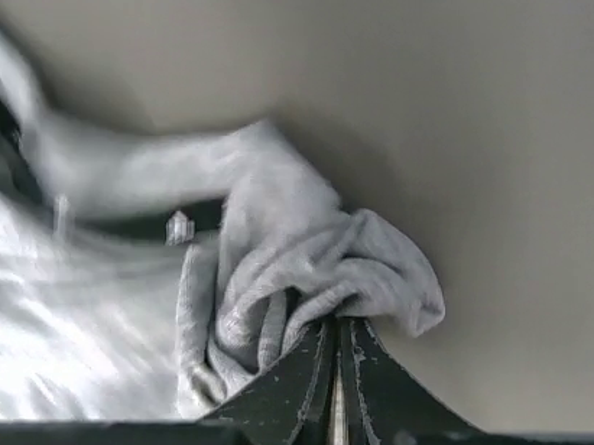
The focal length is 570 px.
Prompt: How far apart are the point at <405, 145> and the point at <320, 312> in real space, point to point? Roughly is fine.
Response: Best guess: 4 centimetres.

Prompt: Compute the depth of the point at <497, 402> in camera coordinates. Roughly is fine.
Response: Around 14 centimetres.

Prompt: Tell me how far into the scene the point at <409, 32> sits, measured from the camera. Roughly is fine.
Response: The camera is 12 centimetres from the point at <409, 32>.

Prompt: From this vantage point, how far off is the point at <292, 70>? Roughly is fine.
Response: The depth is 13 centimetres.

